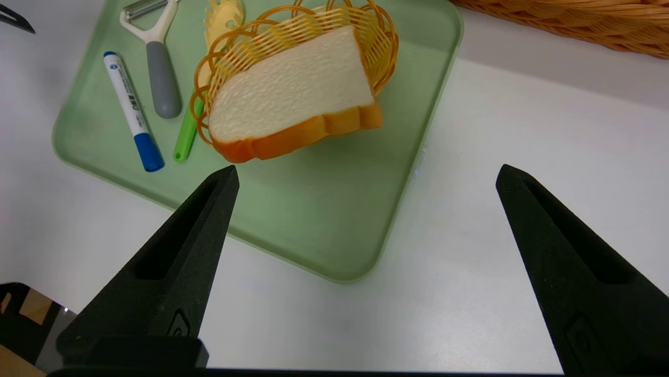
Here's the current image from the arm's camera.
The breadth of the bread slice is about 12.7 centimetres.
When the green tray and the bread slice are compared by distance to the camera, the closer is the bread slice.
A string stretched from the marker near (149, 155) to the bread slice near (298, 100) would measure 18.9 centimetres.
